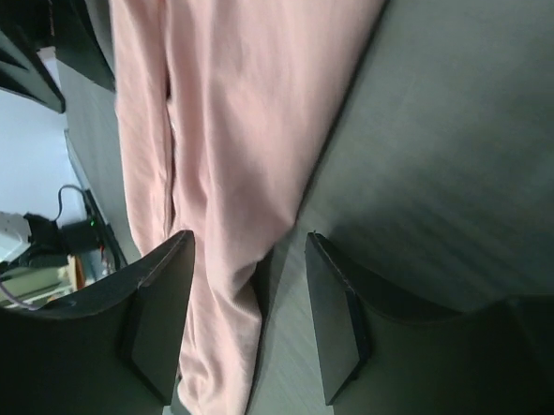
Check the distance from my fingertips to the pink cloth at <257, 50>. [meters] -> 0.076
